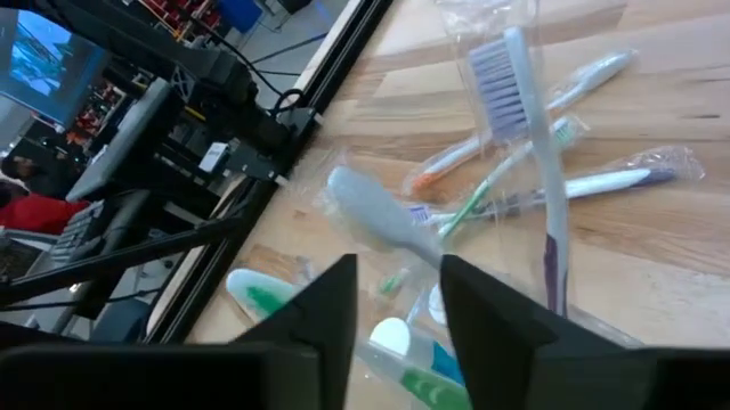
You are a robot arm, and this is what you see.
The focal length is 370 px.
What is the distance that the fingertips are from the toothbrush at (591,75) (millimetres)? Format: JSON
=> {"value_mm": 248}
